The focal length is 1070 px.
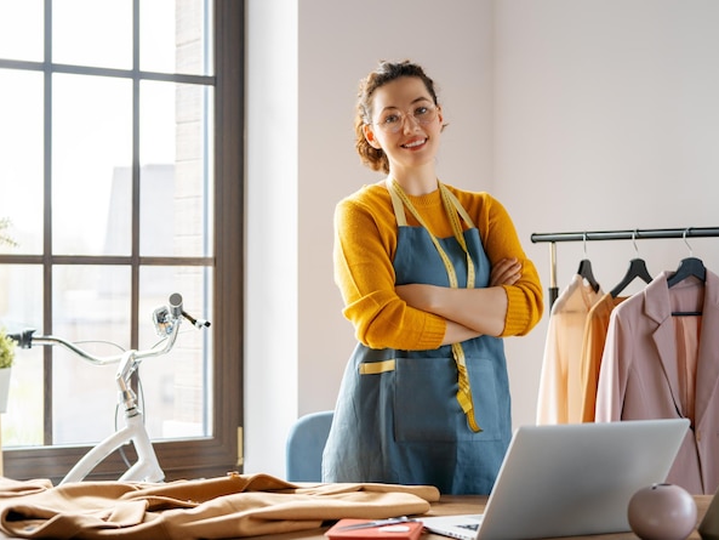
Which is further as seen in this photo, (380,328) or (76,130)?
(76,130)

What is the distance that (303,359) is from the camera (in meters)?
3.27

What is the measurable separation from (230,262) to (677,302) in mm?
1444

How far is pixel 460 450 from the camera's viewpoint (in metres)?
2.30

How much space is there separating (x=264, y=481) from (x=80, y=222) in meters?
1.77

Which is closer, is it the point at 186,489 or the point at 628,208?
the point at 186,489

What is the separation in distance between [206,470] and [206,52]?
1369mm

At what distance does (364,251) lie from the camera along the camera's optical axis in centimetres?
240

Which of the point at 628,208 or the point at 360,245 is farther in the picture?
the point at 628,208

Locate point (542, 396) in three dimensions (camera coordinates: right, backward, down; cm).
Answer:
(51, -299, 35)

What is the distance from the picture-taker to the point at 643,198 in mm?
3114

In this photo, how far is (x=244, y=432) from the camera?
3.53 metres

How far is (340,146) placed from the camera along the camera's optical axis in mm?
3346

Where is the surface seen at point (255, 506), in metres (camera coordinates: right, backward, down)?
(-0.16, -1.63, 0.36)

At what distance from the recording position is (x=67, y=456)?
3.25 metres

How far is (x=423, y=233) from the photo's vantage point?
2449 millimetres

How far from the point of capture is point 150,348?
3.22 m

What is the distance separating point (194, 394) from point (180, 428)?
0.12 metres

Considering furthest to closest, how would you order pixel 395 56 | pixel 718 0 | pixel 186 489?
pixel 395 56, pixel 718 0, pixel 186 489

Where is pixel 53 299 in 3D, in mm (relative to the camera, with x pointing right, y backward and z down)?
(-939, -3285, 89)

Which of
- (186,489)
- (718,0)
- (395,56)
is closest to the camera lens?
(186,489)

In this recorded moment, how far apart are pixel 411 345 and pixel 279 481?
0.61 m

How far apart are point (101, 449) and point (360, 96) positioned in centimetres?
122
